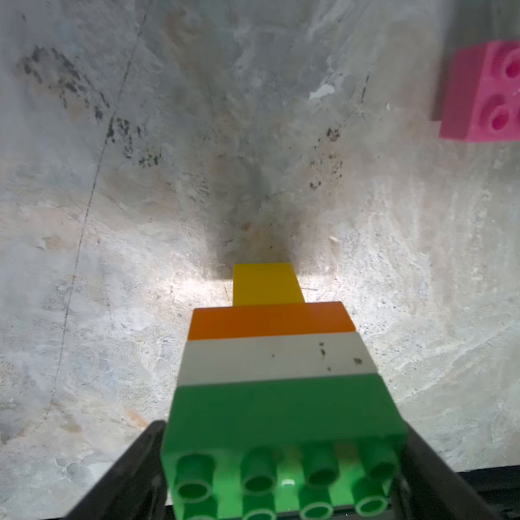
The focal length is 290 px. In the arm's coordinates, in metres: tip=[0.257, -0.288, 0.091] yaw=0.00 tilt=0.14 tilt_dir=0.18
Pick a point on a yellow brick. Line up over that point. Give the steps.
Yellow brick: at (266, 284)
Where the gripper would land: (277, 431)
Offset right in the image ≈ 0.003 m
Offset up in the image ≈ 0.019 m
Image right, in the arm's axes = (cos(yaw), sin(yaw)) = (cos(0.00), sin(0.00)) = (1.000, 0.000)
Image up, in the arm's axes = (-sin(yaw), cos(yaw)) = (0.000, 1.000)
Move = offset right · image right + offset up · image up = 0.003 · (1.000, 0.000) + 0.019 · (0.000, 1.000) = (0.003, 0.019) m
New position = tip + move = (0.257, -0.288) + (0.003, 0.019) = (0.260, -0.269) m
Distance to move = √(0.003² + 0.019²) = 0.019 m
Lined up before moving (within 0.02 m)? 0.019 < 0.02, so yes
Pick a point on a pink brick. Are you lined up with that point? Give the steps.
Pink brick: at (503, 76)
Where the gripper would land: (277, 431)
Offset right in the image ≈ 0.090 m
Offset up in the image ≈ 0.099 m
Image right, in the arm's axes = (cos(yaw), sin(yaw)) = (cos(0.00), sin(0.00)) = (1.000, 0.000)
Image up, in the arm's axes = (-sin(yaw), cos(yaw)) = (0.000, 1.000)
Move = offset right · image right + offset up · image up = 0.090 · (1.000, 0.000) + 0.099 · (0.000, 1.000) = (0.090, 0.099) m
New position = tip + move = (0.257, -0.288) + (0.090, 0.099) = (0.347, -0.189) m
Distance to move = √(0.090² + 0.099²) = 0.134 m
Lined up (within 0.02 m)? 0.134 ≥ 0.02, so no
